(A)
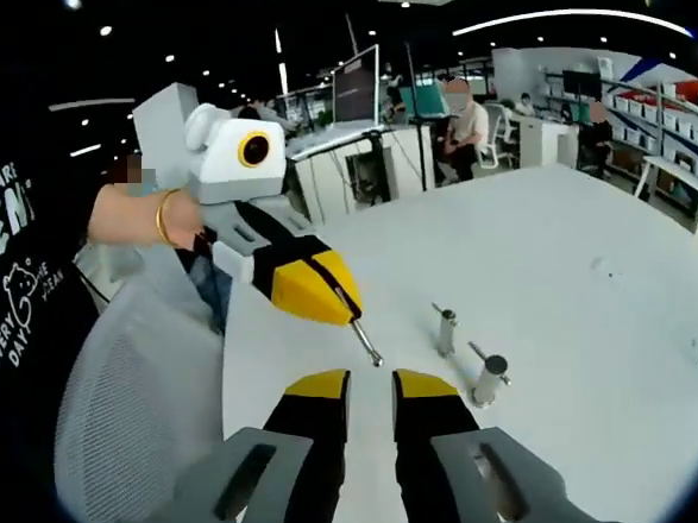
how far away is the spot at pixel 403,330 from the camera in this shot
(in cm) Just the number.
28.6
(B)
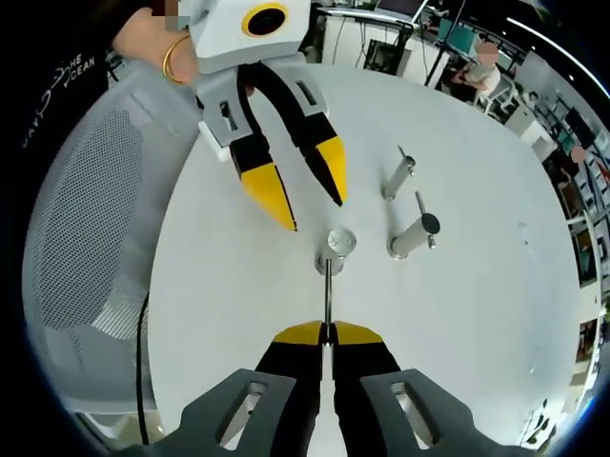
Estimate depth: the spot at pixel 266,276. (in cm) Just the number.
18.0
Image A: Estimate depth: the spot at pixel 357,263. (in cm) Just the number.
42.2
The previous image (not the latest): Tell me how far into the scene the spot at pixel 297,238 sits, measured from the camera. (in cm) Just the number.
17.5
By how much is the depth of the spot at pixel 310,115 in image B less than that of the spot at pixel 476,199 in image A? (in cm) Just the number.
40.9
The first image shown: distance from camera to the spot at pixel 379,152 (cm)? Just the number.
83.6
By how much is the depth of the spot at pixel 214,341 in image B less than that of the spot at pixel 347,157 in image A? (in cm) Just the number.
180.9
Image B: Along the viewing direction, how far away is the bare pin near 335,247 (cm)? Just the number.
12.8
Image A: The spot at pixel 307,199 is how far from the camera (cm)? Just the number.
202.8
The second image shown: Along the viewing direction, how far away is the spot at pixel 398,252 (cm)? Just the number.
18.8
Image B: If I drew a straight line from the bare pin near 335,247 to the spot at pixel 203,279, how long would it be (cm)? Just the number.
13.5
